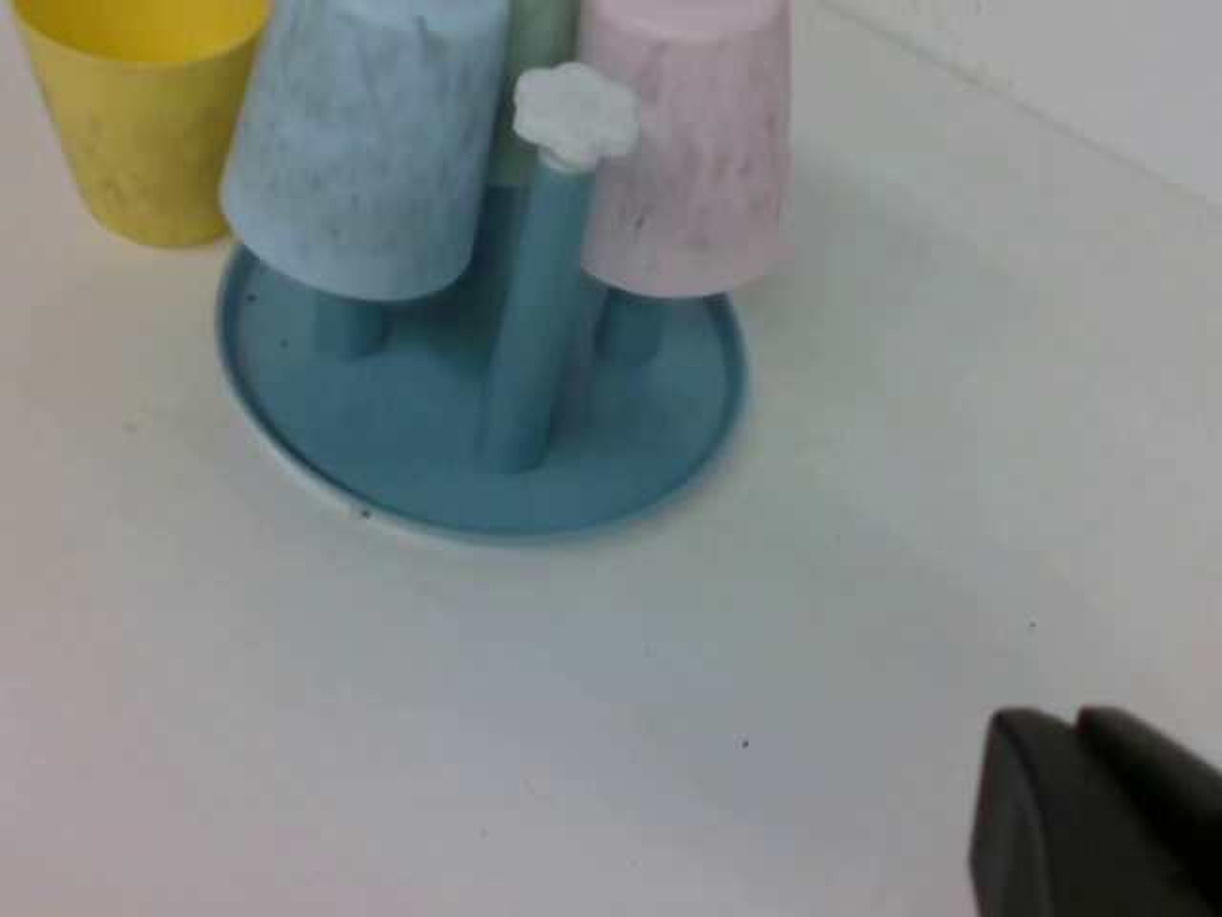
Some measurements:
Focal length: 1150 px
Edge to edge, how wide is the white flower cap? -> Looks like 3 centimetres.
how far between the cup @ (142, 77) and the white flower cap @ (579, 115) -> It comes to 16 centimetres.
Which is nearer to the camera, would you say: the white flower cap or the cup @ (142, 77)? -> The white flower cap is closer to the camera.
